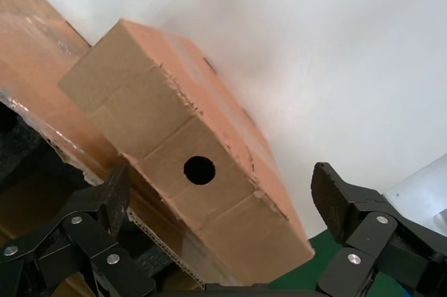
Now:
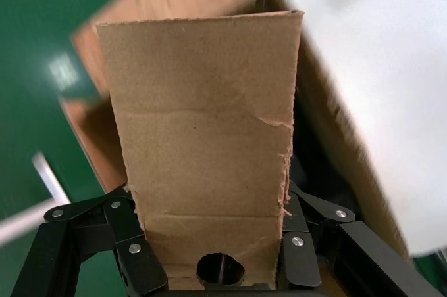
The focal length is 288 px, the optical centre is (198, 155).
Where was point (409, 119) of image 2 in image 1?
[264, 108]
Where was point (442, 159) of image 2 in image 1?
[309, 142]
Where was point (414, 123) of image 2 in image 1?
[270, 111]
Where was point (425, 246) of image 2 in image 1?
[319, 229]
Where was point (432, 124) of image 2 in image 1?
[289, 108]
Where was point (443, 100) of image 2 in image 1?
[292, 80]
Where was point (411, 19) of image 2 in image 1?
out of view
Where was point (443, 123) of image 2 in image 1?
[300, 104]
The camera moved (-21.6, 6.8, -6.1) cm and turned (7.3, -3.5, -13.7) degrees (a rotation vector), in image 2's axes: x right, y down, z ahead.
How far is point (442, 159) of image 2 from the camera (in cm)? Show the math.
In image 1: (309, 142)
Lens distortion: small
Without the rotation = (309, 142) rotated by (-7.3, 3.5, 13.7) degrees = (326, 208)
Shift in x = 326 - 442 = -116 px
Pixels from centre = 326 - 198 = 128 px
Depth = (focal length * move right - pixels from centre * move ahead) / shift = (288 * (-21.6) - 128 * (-6.1)) / (-116) = (-6220.8 - (-780.8)) / (-116) = -5440 / (-116) = 46.9 cm
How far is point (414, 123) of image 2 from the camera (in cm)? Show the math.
In image 1: (270, 111)
Lens distortion: small
Without the rotation = (270, 111) rotated by (-7.3, 3.5, 13.7) degrees = (292, 168)
Shift in x = 292 - 414 = -122 px
Pixels from centre = 292 - 198 = 94 px
Depth = (focal length * move right - pixels from centre * move ahead) / shift = (288 * (-21.6) - 94 * (-6.1)) / (-122) = (-6220.8 - (-573.4)) / (-122) = -5647.4 / (-122) = 46.3 cm
